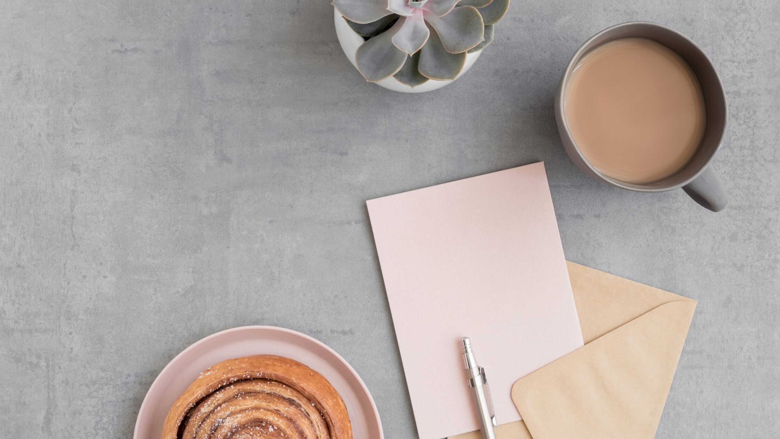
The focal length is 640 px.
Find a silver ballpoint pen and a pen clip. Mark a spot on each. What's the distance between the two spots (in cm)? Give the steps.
Silver ballpoint pen: pixel (479, 391), depth ≈ 37.9 cm
Pen clip: pixel (489, 397), depth ≈ 38.5 cm
Gap in the image plane ≈ 0.9 cm
Depth gap = 38.5 - 37.9 = 0.6 cm
Total distance = sqrt(gap in the image plane^2 + depth gap^2) = sqrt(0.9^2 + 0.6^2) = 1.1 cm
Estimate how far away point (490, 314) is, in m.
0.388
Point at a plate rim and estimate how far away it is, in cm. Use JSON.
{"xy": [259, 327], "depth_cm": 36.5}
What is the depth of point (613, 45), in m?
0.360
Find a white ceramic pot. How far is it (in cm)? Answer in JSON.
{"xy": [391, 81], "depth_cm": 34.6}
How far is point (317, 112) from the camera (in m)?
0.392
